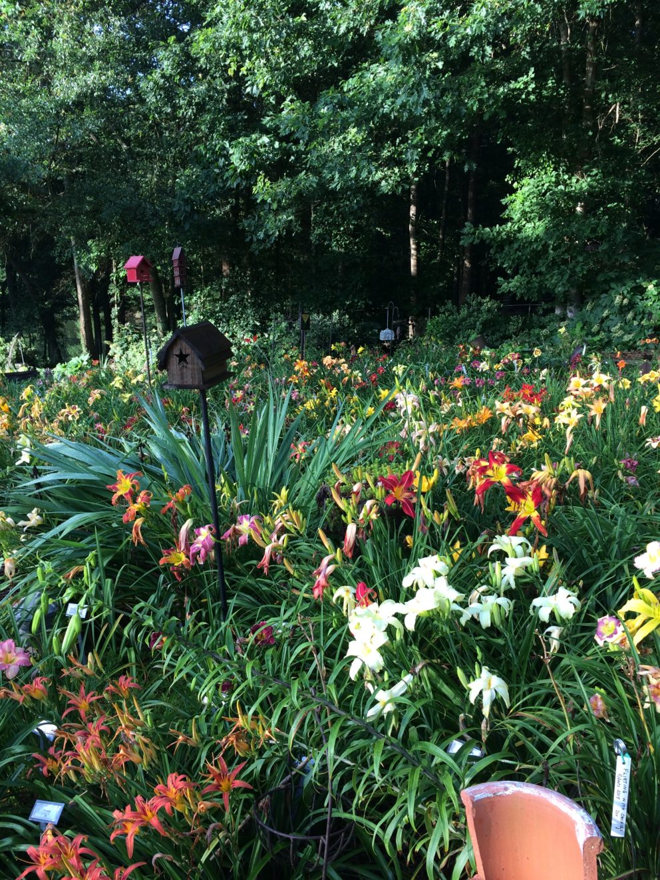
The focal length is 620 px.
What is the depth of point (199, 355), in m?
2.182
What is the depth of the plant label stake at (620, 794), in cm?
99.9
